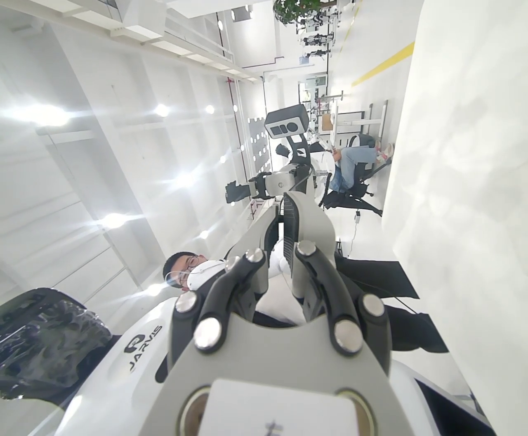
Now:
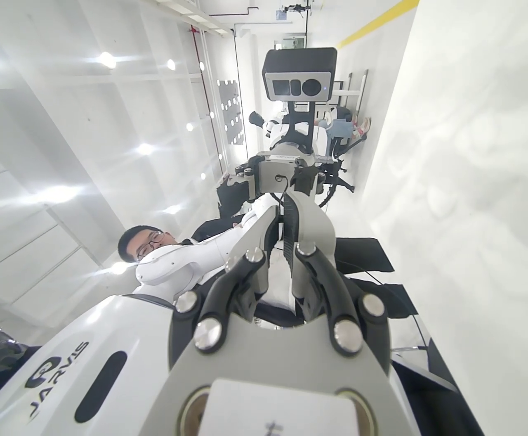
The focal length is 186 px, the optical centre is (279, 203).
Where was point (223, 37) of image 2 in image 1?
[253, 83]
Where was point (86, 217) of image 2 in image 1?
[133, 240]
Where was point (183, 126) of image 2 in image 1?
[217, 159]
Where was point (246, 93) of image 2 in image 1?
hidden
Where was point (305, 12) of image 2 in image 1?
[326, 55]
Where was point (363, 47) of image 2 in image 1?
[381, 81]
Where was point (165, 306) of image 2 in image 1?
hidden
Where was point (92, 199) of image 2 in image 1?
[140, 224]
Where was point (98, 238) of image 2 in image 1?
[140, 260]
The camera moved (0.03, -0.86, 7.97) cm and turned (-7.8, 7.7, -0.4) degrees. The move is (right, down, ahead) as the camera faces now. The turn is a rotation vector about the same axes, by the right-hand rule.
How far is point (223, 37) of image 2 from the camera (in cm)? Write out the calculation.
Match in image 1: (253, 83)
Lens distortion: small
With the camera's turn undone = (253, 83) rotated by (7.8, -7.7, 0.4) degrees = (224, 39)
Parallax in y = 39 − 37 = 2 px, too small to triangulate
Depth ≈ 572.0 cm
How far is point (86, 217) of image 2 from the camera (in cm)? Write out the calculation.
Match in image 1: (133, 240)
Lens distortion: small
With the camera's turn undone = (133, 240) rotated by (7.8, -7.7, 0.4) degrees = (91, 216)
Parallax in x = 91 − 86 = 5 px, too small to triangulate
Depth ≈ 340.9 cm
